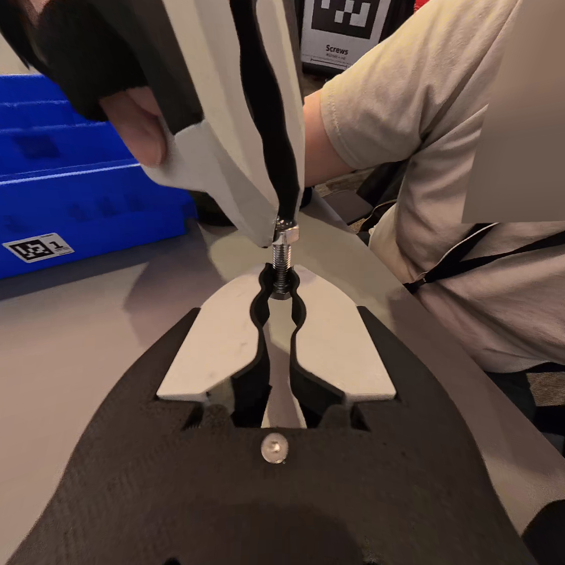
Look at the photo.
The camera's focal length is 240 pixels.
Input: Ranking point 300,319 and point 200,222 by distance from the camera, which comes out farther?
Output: point 200,222
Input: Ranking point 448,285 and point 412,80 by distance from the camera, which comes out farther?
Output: point 448,285
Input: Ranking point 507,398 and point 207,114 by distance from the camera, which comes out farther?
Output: point 507,398
